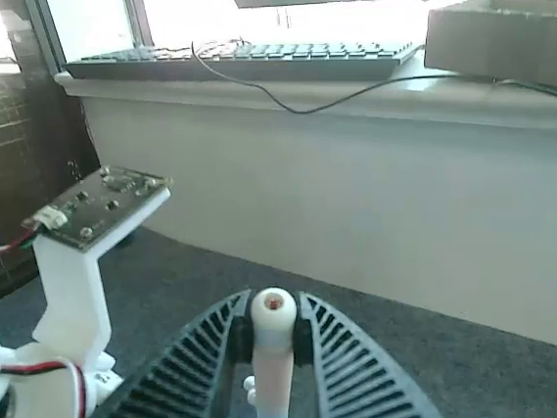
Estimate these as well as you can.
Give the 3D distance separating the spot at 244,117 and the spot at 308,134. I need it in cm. 8.7 centimetres
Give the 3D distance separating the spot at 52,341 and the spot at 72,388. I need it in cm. 2.1 centimetres
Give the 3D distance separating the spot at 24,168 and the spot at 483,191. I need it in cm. 60.9 centimetres
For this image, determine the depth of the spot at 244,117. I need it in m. 0.532 metres
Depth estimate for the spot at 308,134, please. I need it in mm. 496 millimetres
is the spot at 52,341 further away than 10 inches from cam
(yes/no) no
